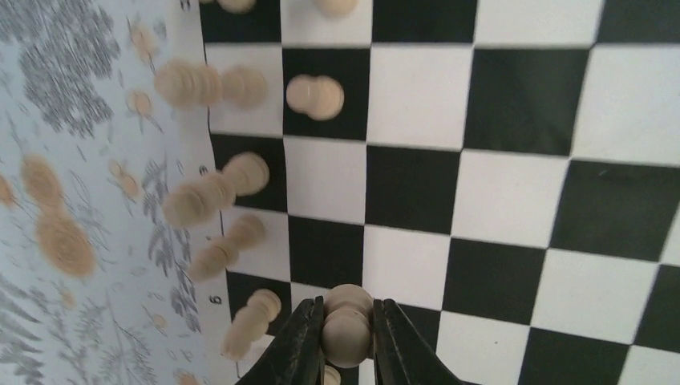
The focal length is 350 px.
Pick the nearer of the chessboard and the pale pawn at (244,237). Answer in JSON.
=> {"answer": "chessboard"}
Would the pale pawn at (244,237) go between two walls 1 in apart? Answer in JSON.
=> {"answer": true}
